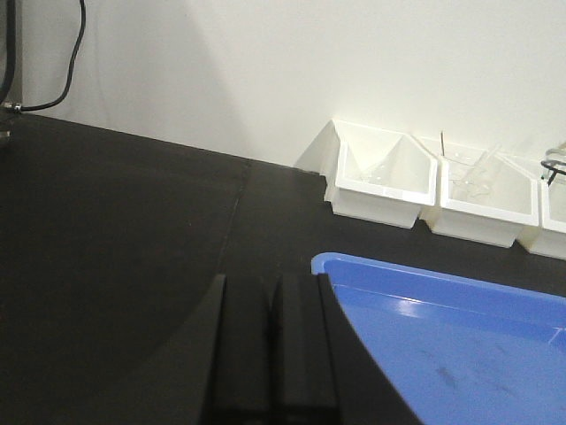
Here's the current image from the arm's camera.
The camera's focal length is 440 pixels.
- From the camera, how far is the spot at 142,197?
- 608 mm
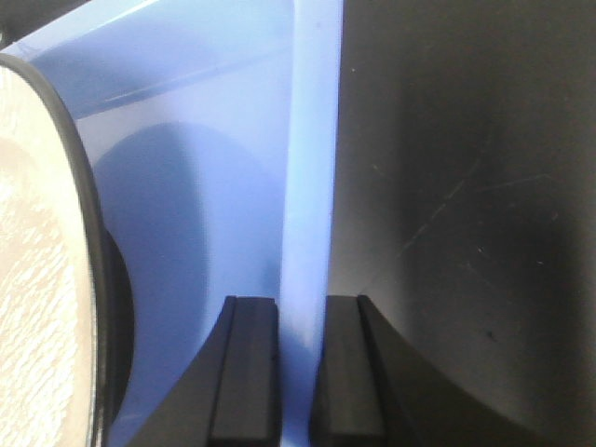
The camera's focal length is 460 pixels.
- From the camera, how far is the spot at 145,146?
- 213 mm
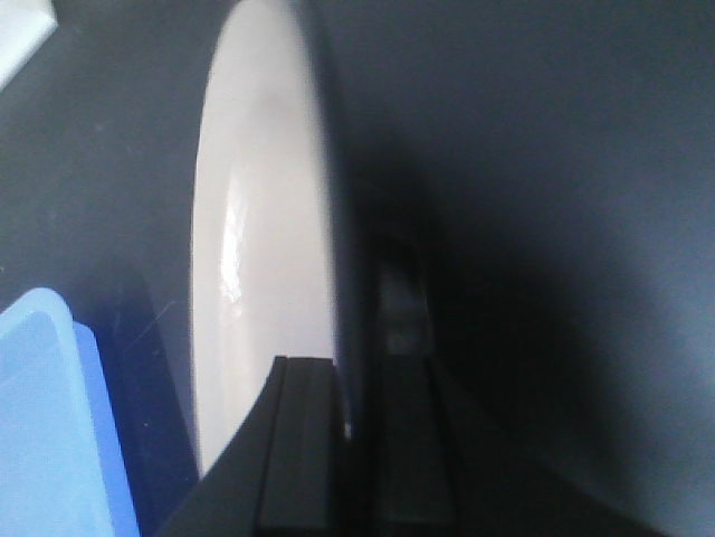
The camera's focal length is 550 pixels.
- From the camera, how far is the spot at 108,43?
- 399 mm
